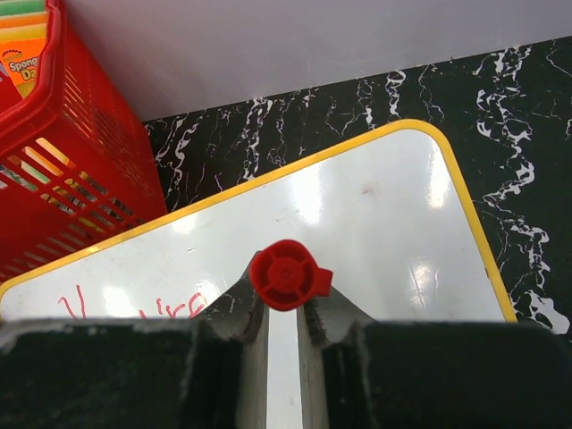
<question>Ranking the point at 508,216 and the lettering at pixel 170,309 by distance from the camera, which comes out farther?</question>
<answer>the point at 508,216</answer>
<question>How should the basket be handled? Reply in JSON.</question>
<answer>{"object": "basket", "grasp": "pinch the rim", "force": "moderate", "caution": "keep it level so the contents stay inside"}</answer>
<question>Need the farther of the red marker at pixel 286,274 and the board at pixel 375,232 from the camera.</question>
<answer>the board</answer>
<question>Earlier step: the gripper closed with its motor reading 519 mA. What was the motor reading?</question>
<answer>519 mA</answer>
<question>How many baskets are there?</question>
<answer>There is one basket in view.</answer>
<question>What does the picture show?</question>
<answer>A dark gripper holds a red object above a yellow-edged whiteboard with red writing, beside a red plastic basket on a black, white-veined surface.</answer>
